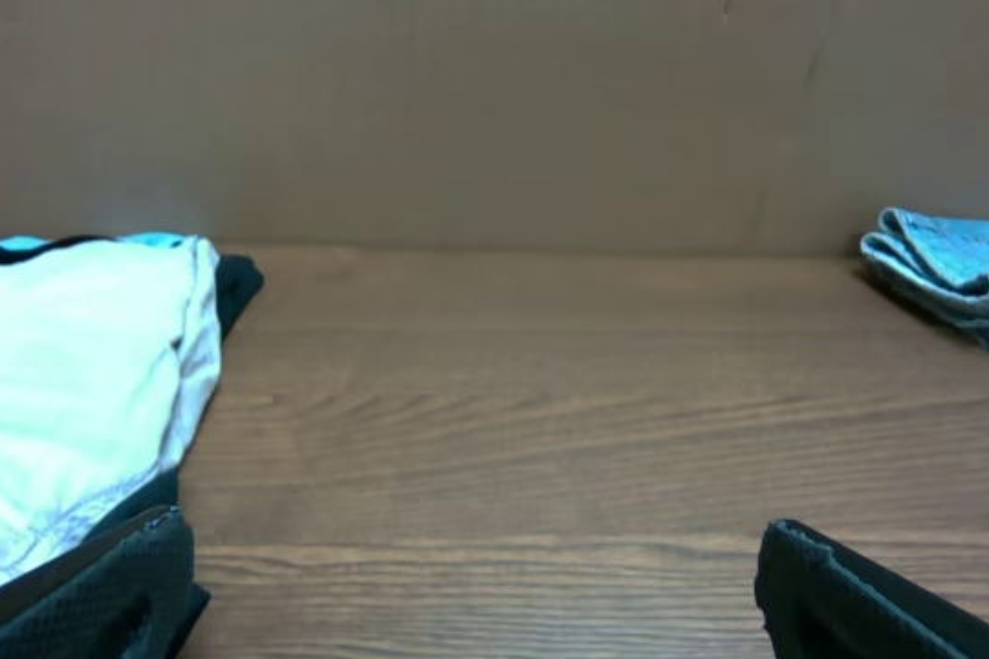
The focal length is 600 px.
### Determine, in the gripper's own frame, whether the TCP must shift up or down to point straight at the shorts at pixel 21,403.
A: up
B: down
B

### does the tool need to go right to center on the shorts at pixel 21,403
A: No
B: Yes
A

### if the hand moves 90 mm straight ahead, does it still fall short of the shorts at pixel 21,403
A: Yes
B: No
A

